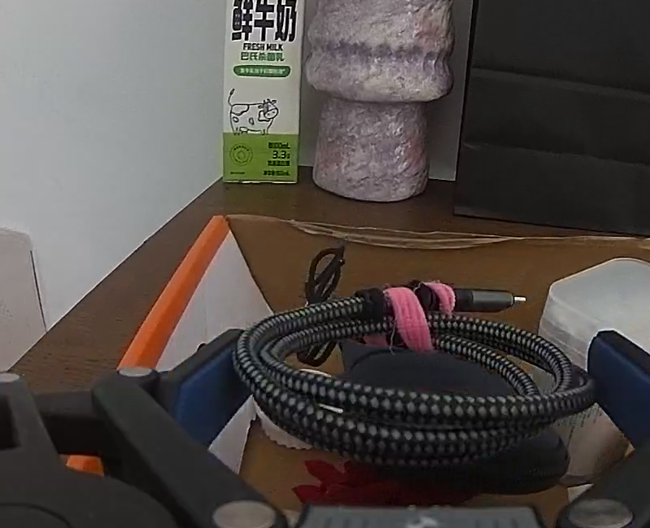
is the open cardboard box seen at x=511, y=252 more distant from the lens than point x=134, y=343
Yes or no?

yes

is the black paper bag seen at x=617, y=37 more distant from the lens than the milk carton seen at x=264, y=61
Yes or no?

no

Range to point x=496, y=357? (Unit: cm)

15.9 cm

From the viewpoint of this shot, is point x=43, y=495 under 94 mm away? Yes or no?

yes

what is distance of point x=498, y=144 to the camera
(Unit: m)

0.497 m

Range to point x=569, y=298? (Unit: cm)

22.0 cm

